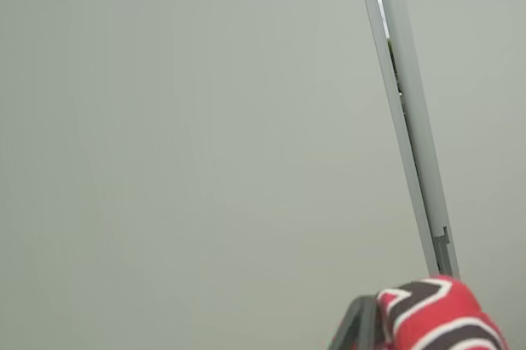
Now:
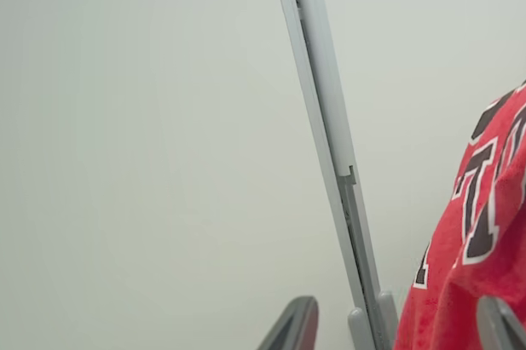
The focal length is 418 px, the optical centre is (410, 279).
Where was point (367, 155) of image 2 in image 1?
[462, 213]
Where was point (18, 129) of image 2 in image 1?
[190, 213]
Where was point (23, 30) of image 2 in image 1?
[197, 135]
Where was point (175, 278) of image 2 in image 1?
[298, 329]
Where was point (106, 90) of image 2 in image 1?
[254, 177]
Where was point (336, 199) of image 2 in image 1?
[433, 255]
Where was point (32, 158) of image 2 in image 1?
[199, 235]
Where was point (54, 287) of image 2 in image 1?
[208, 338]
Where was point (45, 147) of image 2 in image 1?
[209, 225]
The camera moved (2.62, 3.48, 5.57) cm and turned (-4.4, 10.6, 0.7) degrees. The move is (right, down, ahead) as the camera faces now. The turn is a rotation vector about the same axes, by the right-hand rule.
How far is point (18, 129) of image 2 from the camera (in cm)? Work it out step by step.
In image 1: (190, 213)
Lens distortion: too large to triangulate
Depth by eye ≈ 41.9 cm
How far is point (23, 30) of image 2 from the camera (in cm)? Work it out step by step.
In image 1: (197, 135)
Lens distortion: too large to triangulate
Depth by eye ≈ 40.7 cm
